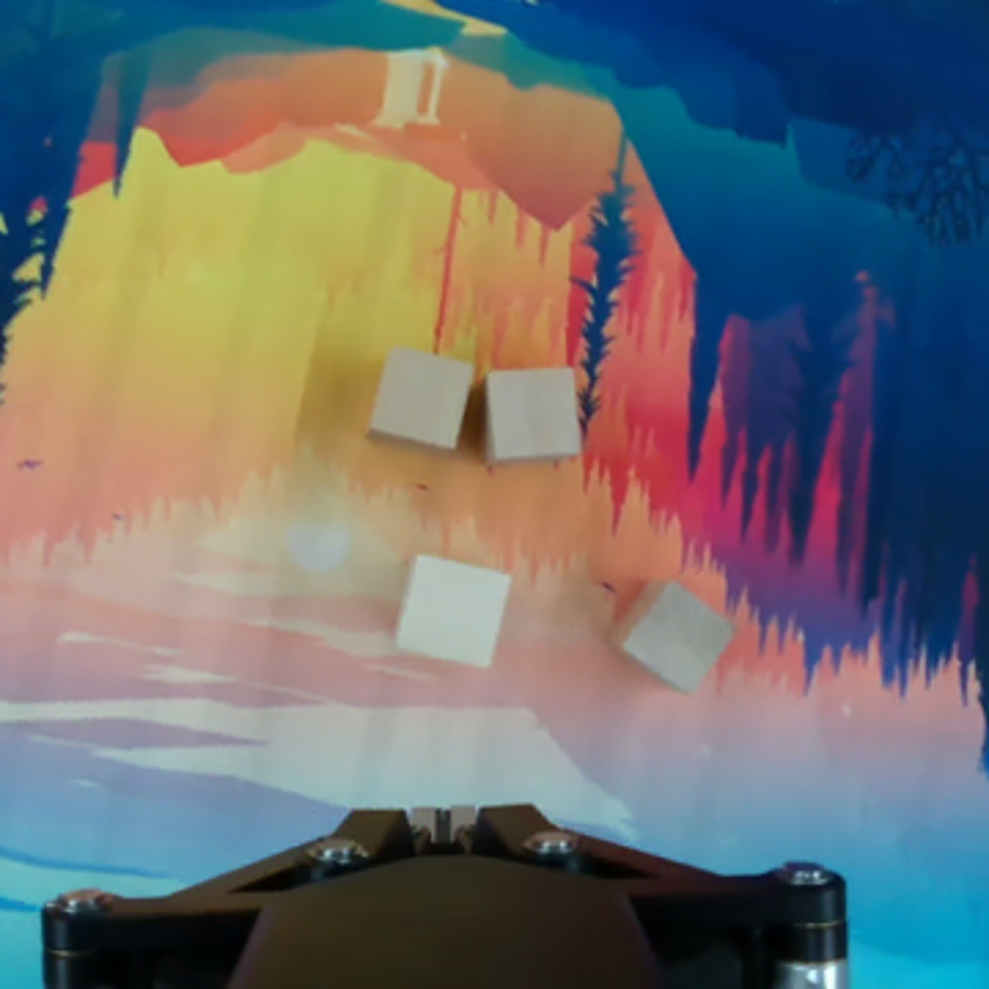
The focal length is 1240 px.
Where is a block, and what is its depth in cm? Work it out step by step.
Pixel: (457, 594)
Endpoints: (440, 657), (464, 563)
Apparent size = √((464 − 440)² + (657 − 563)²) = 97 px
Actual size ≈ 3.0 cm
Depth = focal length × actual size / apparent size = 1240 × 3.0 / 97 = 38.4 cm
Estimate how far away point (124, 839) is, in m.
0.427
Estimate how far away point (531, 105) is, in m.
0.460
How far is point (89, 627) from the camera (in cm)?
43.1
